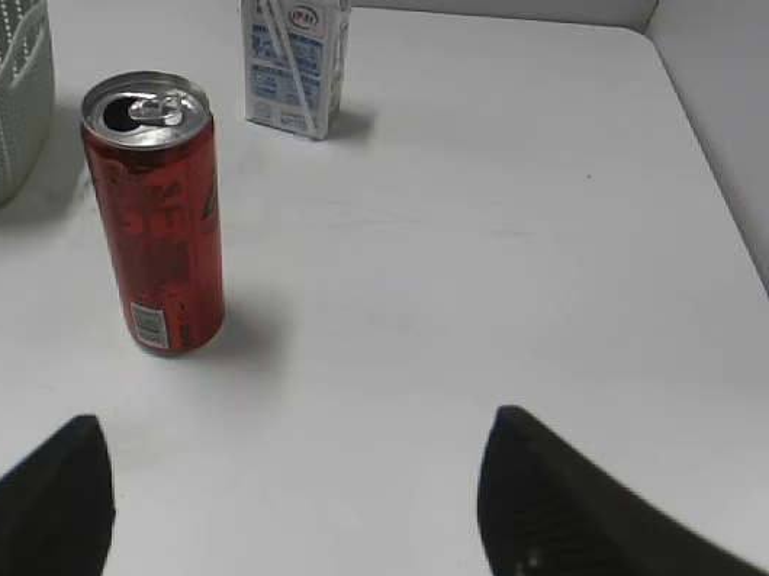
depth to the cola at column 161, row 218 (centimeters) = 30.6
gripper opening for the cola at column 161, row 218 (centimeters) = 5.3
